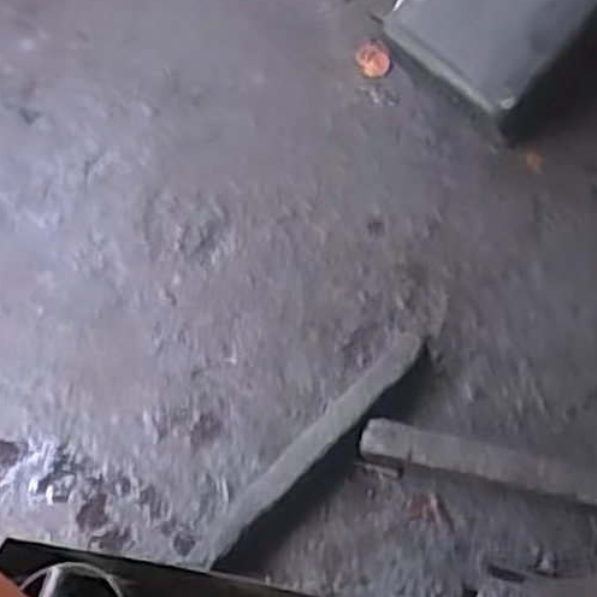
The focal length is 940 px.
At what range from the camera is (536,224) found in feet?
3.546

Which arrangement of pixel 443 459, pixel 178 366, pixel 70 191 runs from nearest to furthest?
pixel 443 459 → pixel 178 366 → pixel 70 191

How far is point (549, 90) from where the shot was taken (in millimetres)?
1105

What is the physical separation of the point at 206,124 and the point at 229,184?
0.089 meters

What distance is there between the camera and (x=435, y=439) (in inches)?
36.87

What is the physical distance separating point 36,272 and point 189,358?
218mm

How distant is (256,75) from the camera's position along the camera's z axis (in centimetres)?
125.5

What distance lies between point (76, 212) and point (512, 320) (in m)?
0.537

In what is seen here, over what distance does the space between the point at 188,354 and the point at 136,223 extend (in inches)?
7.45

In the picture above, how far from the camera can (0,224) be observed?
116.6 centimetres

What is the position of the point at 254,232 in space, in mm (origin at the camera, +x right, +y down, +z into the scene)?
(-52, -77, 1118)

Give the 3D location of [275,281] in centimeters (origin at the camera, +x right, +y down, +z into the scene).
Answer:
(-2.6, -2.0, 106.9)

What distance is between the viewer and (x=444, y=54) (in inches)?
44.37

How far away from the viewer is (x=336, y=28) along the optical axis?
122.1cm

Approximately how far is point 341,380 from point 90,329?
28.4 centimetres

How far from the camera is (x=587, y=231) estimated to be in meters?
1.066

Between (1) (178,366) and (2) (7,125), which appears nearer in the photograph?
(1) (178,366)

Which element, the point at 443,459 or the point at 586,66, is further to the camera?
the point at 586,66

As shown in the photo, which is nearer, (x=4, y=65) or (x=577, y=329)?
(x=577, y=329)

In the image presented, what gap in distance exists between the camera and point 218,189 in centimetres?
114.6

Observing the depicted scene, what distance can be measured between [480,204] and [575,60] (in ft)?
0.701

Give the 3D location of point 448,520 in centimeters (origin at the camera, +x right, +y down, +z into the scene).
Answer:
(15.0, 22.2, 94.1)

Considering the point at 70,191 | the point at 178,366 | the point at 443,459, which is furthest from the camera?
the point at 70,191
